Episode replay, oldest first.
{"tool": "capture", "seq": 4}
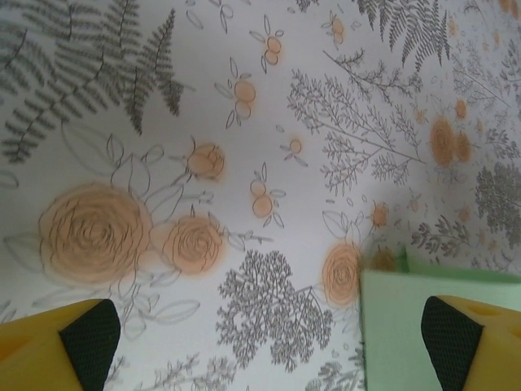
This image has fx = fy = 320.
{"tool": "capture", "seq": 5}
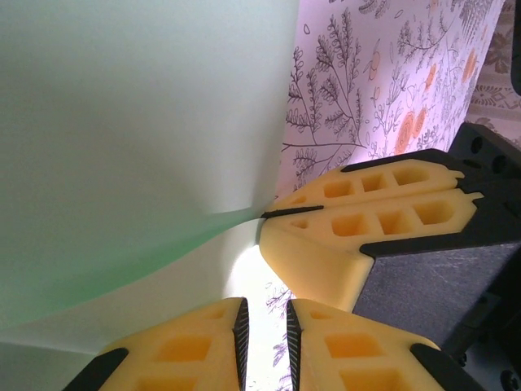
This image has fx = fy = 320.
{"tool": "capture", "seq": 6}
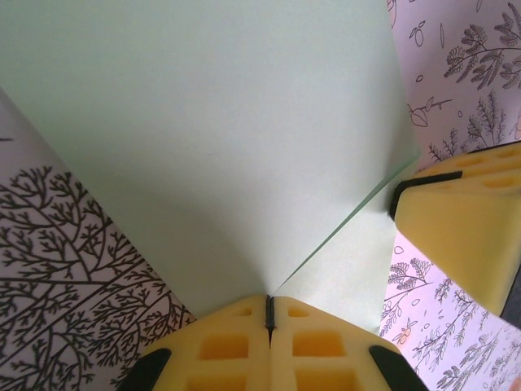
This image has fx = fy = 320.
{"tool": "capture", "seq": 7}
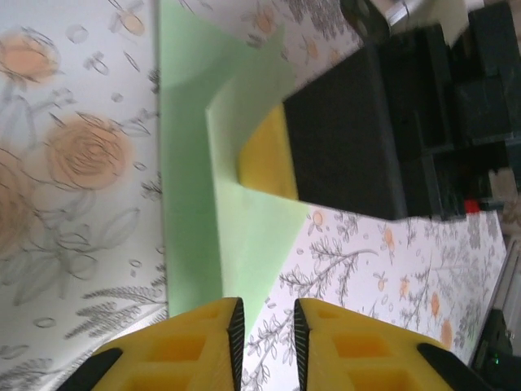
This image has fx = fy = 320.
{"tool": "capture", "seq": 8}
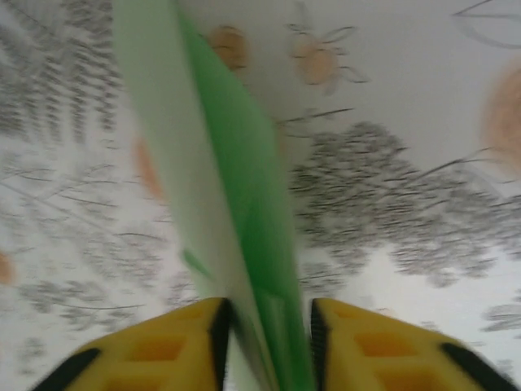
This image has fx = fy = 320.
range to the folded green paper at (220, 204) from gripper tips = 2.0 inches.
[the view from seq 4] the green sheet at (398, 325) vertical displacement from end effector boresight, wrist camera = 3.2 inches down.
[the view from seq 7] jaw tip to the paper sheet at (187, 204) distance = 2.8 inches.
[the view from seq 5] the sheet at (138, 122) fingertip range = 2.5 inches.
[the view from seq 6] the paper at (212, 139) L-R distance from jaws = 0.5 inches to the left.
